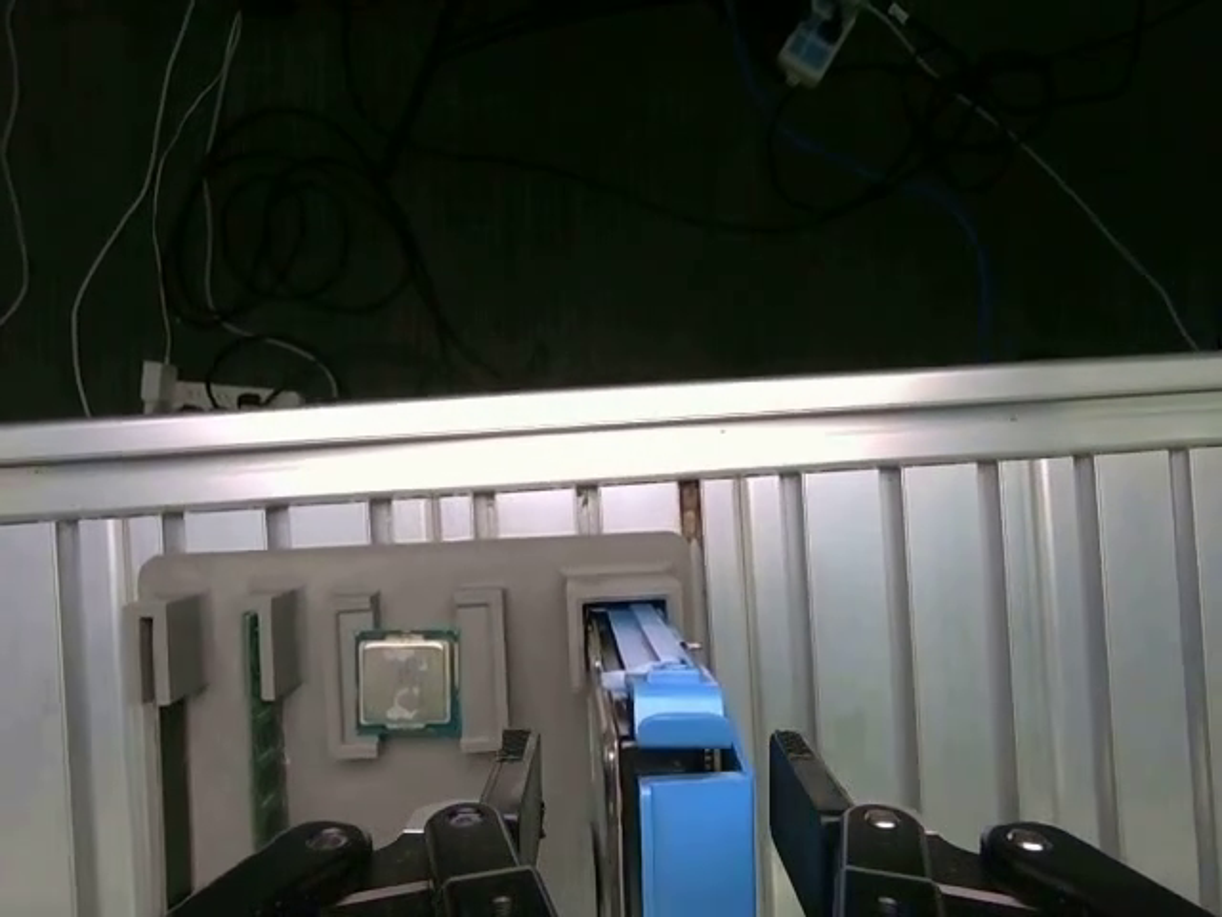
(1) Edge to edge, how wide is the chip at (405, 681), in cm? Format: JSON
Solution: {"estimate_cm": 3.5}
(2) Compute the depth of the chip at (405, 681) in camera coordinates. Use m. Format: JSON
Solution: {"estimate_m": 0.269}
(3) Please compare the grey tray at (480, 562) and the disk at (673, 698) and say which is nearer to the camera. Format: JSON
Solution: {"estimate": "disk"}
